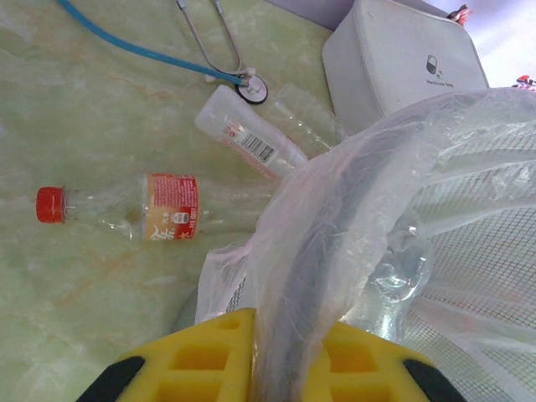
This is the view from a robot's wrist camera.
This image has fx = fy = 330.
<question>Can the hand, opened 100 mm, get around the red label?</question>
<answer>Yep</answer>
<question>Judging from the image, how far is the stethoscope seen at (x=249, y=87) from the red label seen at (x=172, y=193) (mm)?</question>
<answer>205 mm</answer>
